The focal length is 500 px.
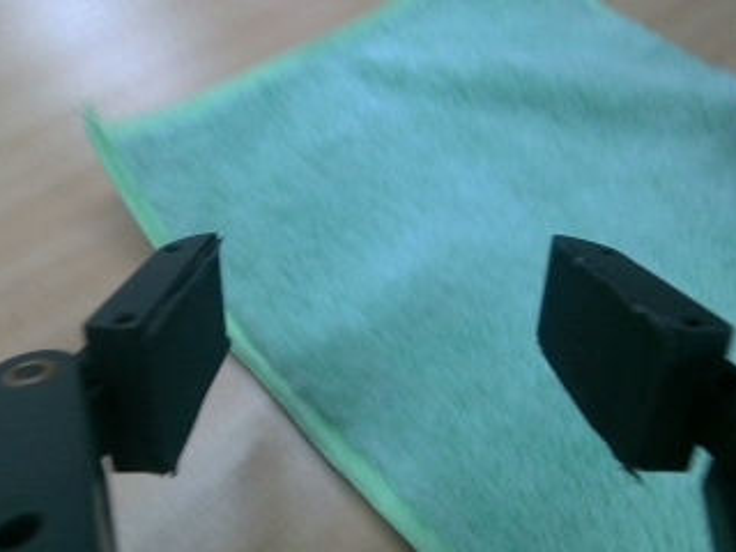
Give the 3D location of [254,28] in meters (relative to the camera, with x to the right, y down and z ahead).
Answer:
(-0.053, -0.116, 0.231)

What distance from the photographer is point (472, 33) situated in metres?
0.241

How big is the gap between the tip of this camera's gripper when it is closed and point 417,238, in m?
0.073

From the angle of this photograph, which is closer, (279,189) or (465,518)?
(465,518)

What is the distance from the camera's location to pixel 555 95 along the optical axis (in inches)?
8.76

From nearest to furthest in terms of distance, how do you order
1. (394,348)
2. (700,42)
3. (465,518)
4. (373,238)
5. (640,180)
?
(465,518)
(394,348)
(373,238)
(640,180)
(700,42)

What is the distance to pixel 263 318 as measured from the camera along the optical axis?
159 millimetres

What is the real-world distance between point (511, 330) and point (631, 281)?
0.264ft

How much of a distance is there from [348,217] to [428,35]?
0.115 metres

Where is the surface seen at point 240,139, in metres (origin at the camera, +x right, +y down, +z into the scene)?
(-0.051, -0.054, 0.196)

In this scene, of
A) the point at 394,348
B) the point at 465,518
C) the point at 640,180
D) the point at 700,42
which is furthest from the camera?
the point at 700,42

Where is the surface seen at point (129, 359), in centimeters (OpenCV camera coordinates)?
(-3.4, 1.2, 7.0)

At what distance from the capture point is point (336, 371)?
0.152m

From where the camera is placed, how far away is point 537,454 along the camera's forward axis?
145mm

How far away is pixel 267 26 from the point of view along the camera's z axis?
233 millimetres

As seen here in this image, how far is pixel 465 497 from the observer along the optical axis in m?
0.137

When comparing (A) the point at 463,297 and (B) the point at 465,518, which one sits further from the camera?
(A) the point at 463,297

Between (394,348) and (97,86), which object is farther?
(97,86)

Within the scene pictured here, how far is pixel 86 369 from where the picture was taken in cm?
7.2

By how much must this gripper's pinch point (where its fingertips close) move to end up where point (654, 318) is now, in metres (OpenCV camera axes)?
(0.041, 0.011, -0.033)

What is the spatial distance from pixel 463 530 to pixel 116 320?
107mm

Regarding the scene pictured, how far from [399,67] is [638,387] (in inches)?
7.31

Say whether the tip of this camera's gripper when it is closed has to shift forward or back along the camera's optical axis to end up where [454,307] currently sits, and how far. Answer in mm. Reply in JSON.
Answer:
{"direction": "forward", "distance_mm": 59}

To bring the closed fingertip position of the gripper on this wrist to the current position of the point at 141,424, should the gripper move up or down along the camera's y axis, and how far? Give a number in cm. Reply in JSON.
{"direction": "down", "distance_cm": 2.7}

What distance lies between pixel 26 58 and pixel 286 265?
15.6 cm

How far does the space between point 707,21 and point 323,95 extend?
0.676 feet

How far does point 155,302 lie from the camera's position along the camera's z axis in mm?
76
